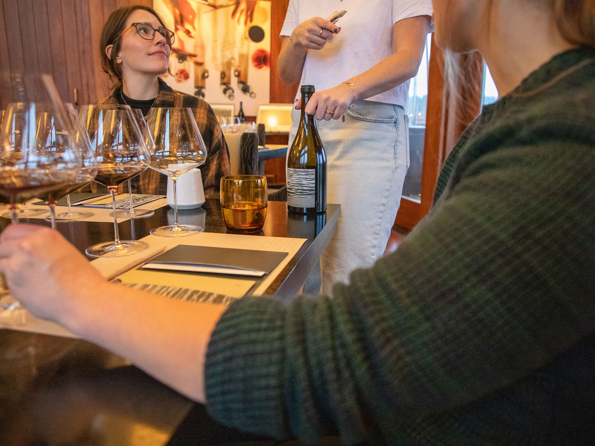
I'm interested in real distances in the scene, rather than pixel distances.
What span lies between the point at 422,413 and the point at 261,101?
5.10 metres

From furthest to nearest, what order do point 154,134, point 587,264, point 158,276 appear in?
point 154,134 → point 158,276 → point 587,264

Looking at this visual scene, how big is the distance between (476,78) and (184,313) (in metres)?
2.09

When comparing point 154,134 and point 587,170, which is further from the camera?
point 154,134

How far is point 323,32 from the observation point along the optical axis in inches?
50.3

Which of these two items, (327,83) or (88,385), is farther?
(327,83)

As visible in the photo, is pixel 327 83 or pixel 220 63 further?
pixel 220 63

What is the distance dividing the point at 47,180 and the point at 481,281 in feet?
1.69

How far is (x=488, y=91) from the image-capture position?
2.79 meters

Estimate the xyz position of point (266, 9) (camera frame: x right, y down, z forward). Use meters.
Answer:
(-0.35, -2.47, 4.97)

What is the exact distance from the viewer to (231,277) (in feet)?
2.08

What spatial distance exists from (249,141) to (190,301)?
1.93 metres

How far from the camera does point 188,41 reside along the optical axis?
504 centimetres

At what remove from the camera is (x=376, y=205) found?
4.61 feet

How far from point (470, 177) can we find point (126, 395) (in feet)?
1.28

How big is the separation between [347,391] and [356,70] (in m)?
1.25

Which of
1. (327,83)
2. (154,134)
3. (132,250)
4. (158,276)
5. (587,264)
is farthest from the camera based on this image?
(327,83)

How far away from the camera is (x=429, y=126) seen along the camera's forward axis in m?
3.53

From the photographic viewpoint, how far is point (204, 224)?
99 cm

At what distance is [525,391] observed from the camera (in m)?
0.42

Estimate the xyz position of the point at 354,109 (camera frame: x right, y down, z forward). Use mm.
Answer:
(183, -366, 1382)

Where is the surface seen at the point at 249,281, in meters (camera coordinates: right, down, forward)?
(-0.07, 0.08, 0.62)

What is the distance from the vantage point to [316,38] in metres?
1.28
